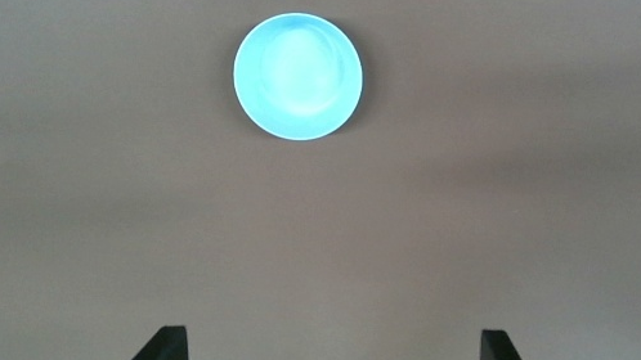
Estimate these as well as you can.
The light blue bowl at (297, 71) measures 12.1 cm across.
